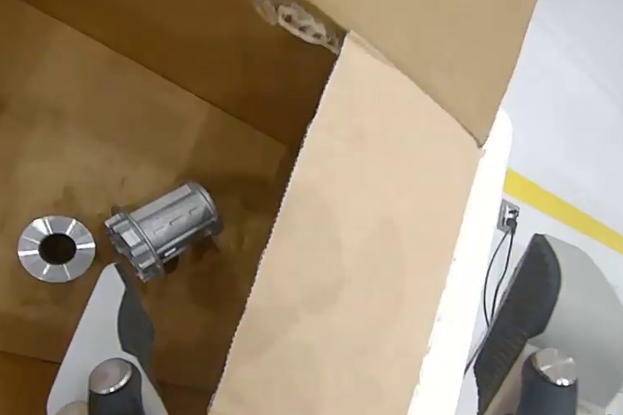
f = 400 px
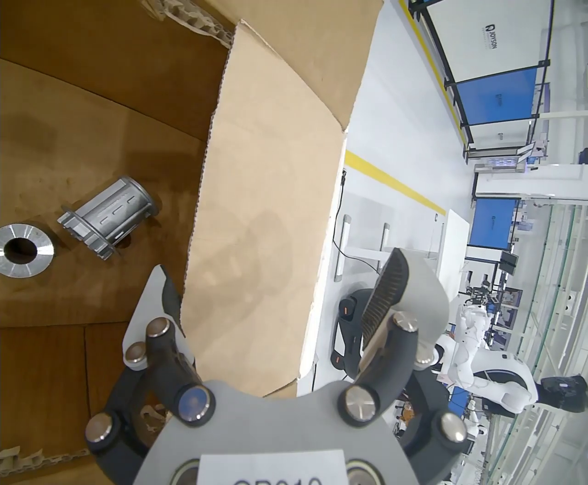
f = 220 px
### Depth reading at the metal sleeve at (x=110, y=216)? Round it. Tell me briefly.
That's 19 centimeters.

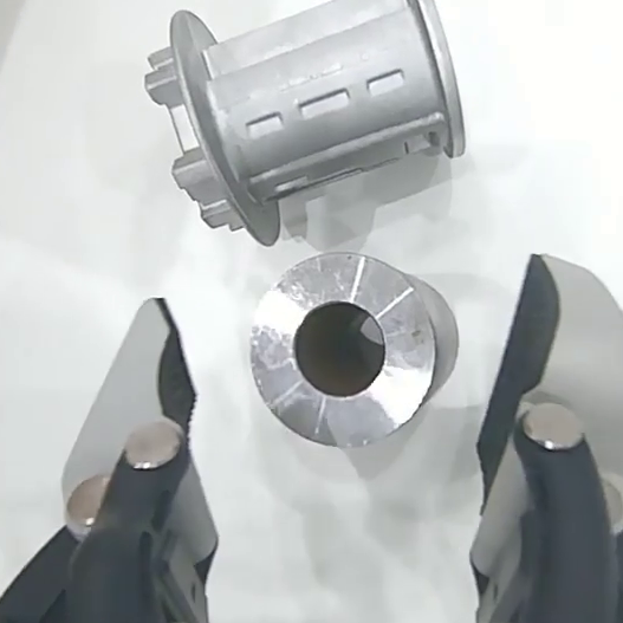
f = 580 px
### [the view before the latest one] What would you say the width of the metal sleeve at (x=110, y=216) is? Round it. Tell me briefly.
roughly 4 centimeters

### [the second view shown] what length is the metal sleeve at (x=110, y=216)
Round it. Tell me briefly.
7 centimeters.

